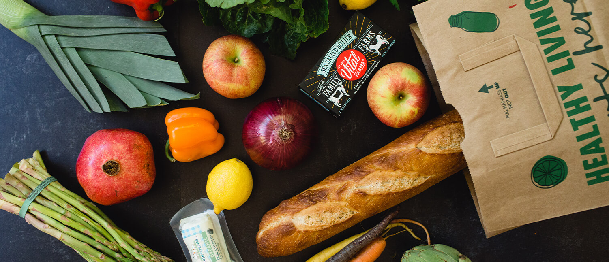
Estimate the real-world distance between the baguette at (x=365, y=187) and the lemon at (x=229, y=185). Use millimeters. The distance is about 165 mm.
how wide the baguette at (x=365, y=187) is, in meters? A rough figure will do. It measures about 0.06 m.
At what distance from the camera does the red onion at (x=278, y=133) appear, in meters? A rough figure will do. That's 0.45 m.
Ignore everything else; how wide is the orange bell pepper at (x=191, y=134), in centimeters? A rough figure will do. Around 7 cm, I'd say.
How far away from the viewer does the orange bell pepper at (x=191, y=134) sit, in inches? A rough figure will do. Close to 18 in.
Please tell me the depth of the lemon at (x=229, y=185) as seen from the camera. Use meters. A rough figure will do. Depth: 0.46 m.
